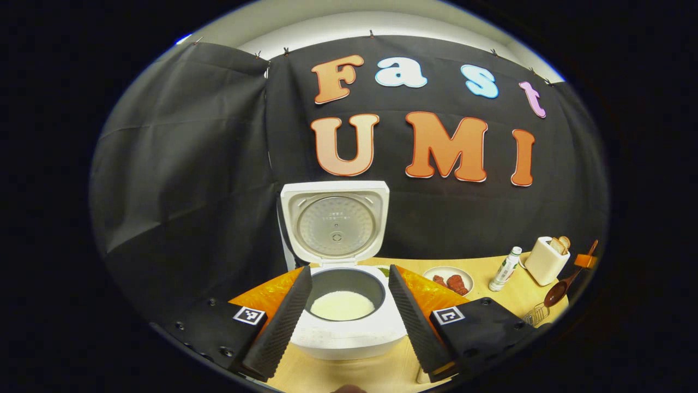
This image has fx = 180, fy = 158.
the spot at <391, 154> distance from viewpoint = 67 centimetres
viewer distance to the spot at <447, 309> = 6 centimetres
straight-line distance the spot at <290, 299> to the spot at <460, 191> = 73 centimetres
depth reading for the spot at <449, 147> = 57 centimetres
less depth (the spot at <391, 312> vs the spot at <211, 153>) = The spot at <391, 312>
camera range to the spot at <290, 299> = 9 centimetres
